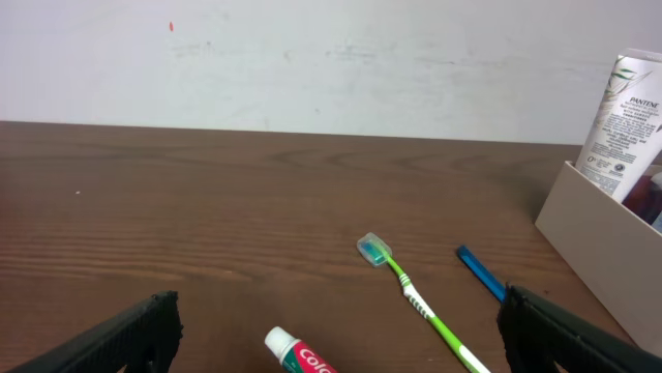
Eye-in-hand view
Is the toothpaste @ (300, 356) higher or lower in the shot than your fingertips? Lower.
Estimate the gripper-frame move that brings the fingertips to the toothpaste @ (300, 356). Left by 0.9 inches, down by 5.3 inches, forward by 3.4 inches.
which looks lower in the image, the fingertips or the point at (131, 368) The point at (131, 368).
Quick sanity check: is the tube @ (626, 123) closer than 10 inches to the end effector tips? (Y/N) N.
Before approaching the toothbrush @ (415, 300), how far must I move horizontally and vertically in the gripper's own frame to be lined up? Right by 2.9 inches, down by 6.0 inches.
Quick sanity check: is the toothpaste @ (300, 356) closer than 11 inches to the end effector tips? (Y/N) Y.
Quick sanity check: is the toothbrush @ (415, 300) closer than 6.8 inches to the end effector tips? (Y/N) N.
